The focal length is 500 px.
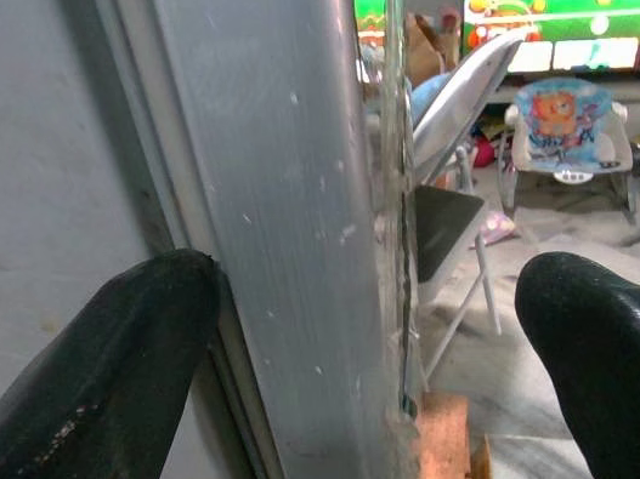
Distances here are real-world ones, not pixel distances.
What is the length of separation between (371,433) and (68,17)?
0.368ft

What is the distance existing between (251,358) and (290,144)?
1.92 inches

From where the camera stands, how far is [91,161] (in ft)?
0.308

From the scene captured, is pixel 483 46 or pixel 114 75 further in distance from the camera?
pixel 483 46

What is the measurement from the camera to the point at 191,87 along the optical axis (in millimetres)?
80

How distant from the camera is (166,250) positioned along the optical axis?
10.1 centimetres

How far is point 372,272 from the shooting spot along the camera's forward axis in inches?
4.26

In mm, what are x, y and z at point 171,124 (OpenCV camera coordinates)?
(-24, -19, 84)

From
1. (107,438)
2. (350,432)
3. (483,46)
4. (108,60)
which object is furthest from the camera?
(483,46)

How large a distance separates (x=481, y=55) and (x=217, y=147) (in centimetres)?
80.4

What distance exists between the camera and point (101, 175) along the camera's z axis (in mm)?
95

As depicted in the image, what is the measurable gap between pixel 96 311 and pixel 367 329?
61mm

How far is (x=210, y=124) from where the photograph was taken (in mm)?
82

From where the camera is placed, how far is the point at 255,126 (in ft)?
0.272

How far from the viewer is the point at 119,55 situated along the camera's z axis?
8.2 cm

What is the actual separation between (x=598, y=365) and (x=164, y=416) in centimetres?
6.7

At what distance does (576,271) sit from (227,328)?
2.71 inches

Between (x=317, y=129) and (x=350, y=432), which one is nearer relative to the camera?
(x=317, y=129)

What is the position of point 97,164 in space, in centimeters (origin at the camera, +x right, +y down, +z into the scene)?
(-4.1, -1.4, 9.4)

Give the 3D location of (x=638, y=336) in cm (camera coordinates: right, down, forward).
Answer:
(4.4, 1.4, 6.7)

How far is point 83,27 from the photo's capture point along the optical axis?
0.083 meters

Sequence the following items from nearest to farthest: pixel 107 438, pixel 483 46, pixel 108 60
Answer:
pixel 107 438 → pixel 108 60 → pixel 483 46

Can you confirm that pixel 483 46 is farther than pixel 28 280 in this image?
Yes
